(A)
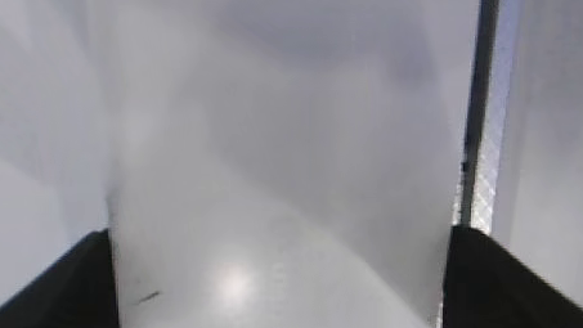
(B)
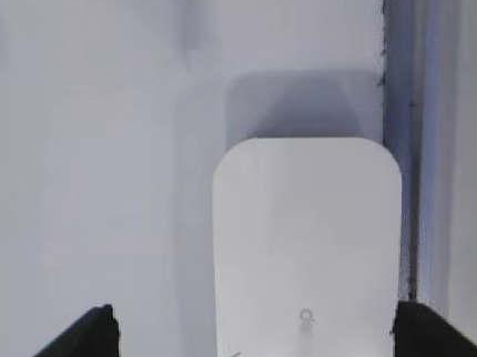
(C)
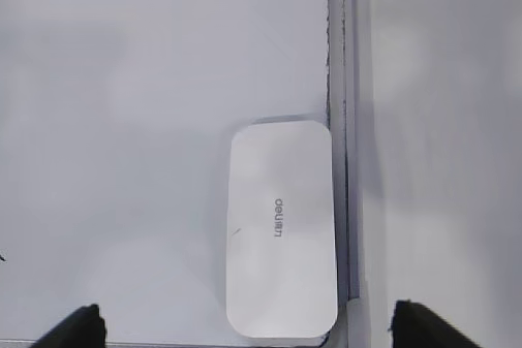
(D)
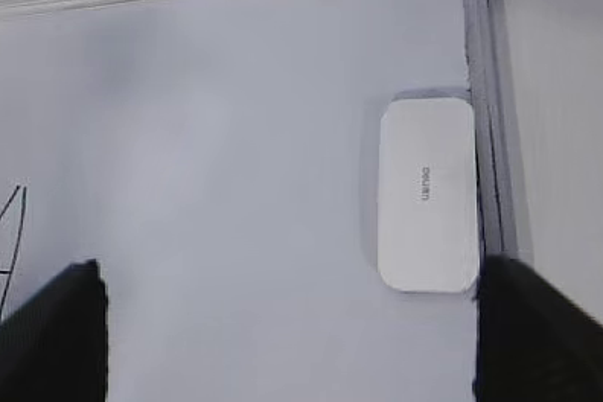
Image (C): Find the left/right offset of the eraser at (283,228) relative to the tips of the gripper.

right 2.7 cm

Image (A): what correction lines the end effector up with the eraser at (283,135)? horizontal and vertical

right 0.1 cm / up 3.1 cm

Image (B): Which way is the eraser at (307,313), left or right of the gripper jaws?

right

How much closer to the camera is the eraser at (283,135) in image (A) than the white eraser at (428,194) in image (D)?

37.1 cm

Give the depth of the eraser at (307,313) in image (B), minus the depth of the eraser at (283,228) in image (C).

-13.1 cm

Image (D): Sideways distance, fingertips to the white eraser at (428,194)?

right 9.5 cm

